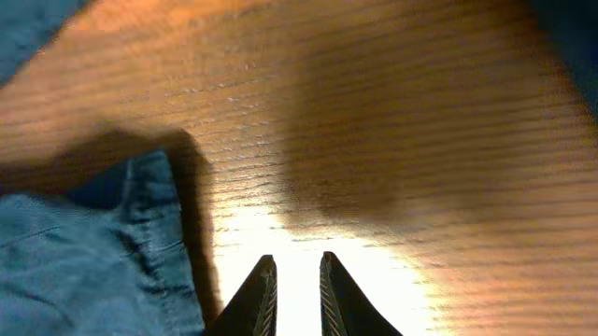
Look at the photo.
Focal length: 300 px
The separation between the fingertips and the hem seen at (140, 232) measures 7 cm.
